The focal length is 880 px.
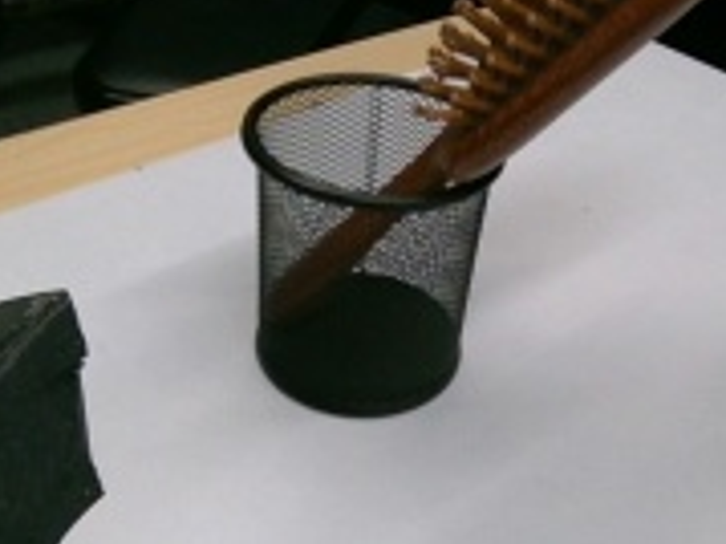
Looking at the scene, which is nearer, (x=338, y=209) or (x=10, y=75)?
(x=338, y=209)

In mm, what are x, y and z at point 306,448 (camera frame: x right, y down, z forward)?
(-20, 64, 320)

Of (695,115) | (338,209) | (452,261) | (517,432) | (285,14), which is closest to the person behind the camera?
(338,209)

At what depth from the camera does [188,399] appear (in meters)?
0.336

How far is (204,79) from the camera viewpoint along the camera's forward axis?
102.7 cm

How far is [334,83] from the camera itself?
1.104 feet

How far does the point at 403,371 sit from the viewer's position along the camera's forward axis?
32.6 cm

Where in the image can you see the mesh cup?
[375,249]

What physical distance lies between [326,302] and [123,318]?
0.356ft

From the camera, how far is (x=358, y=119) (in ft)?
1.134

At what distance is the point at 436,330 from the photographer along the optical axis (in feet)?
1.051

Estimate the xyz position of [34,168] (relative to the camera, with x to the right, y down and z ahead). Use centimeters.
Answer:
(-17.4, -5.4, 49.1)

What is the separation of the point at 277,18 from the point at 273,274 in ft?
2.977

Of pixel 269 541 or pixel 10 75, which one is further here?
pixel 10 75

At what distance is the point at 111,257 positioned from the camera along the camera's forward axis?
1.322 feet

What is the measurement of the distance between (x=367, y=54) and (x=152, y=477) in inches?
16.19

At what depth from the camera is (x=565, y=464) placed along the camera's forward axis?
0.321 meters

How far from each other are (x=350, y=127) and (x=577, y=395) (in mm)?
140
